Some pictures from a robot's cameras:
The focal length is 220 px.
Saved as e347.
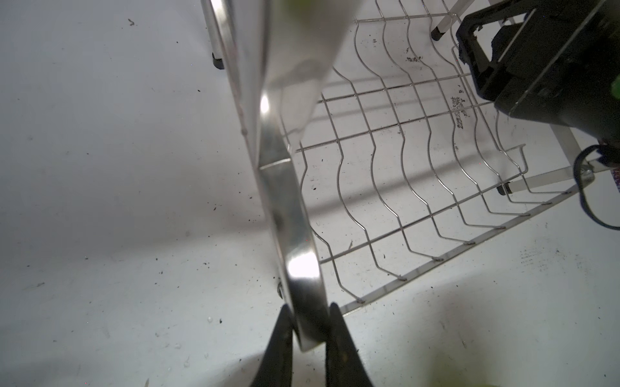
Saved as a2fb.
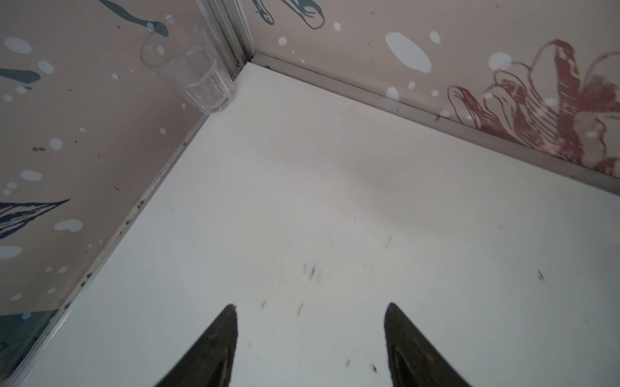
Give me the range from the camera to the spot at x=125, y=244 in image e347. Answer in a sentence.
Seen from the camera, the spot at x=125, y=244 in image e347 lies at a depth of 17.9 centimeters.
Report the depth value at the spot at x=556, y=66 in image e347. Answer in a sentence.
Seen from the camera, the spot at x=556, y=66 in image e347 lies at a depth of 12.2 centimeters.
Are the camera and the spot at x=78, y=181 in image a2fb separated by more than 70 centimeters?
Nope.
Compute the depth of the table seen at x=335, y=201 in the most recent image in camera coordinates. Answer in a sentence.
The camera is separated from the table seen at x=335, y=201 in the most recent image by 26.3 centimeters.
